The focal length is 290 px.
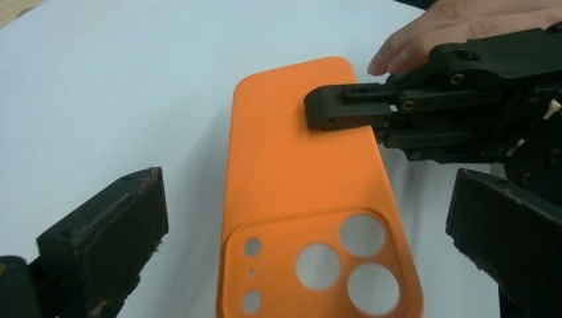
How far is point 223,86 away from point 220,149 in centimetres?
7.4

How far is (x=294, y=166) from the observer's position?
133mm

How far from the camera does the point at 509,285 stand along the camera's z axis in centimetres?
7.0

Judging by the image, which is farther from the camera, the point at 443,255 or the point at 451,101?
the point at 443,255

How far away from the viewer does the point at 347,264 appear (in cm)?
10.6

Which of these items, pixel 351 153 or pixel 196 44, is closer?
pixel 351 153

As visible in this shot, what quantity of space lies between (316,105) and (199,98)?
0.165 meters

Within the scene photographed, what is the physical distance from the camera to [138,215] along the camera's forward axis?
0.238 ft

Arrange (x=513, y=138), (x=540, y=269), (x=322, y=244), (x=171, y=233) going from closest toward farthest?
(x=540, y=269) → (x=322, y=244) → (x=513, y=138) → (x=171, y=233)

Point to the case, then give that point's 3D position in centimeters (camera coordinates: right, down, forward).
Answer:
(298, 164), at (0.8, 0.3, 13.3)

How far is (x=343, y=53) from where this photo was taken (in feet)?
1.115

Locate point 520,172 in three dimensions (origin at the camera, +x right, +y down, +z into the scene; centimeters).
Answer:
(12.8, 0.7, 15.3)

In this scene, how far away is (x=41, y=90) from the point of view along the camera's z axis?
25.4 centimetres

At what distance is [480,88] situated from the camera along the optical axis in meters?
0.133

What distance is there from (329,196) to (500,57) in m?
0.100

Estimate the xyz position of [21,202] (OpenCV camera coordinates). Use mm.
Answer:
(-184, 30, 203)

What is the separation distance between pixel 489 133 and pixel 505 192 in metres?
0.101

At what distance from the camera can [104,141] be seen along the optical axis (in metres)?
0.237
